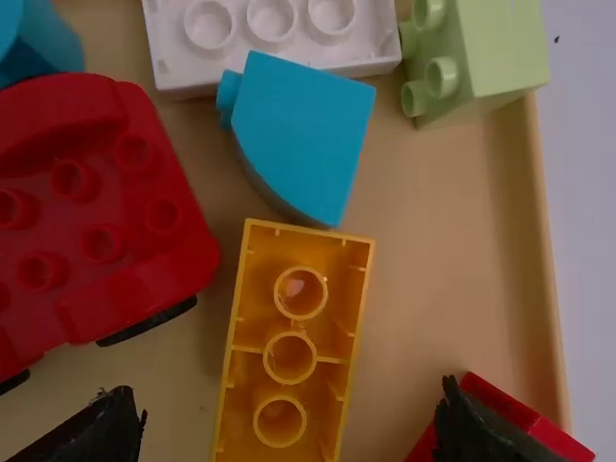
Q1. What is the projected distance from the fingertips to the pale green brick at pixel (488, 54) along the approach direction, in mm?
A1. about 38 millimetres

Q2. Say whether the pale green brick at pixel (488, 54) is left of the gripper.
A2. no

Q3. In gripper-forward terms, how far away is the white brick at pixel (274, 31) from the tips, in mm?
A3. about 58 millimetres

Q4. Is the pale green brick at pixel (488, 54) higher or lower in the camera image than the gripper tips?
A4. higher

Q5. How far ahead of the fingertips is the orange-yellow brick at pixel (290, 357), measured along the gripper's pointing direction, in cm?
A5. about 1.7 centimetres

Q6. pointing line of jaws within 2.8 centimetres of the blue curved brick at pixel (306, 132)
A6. no

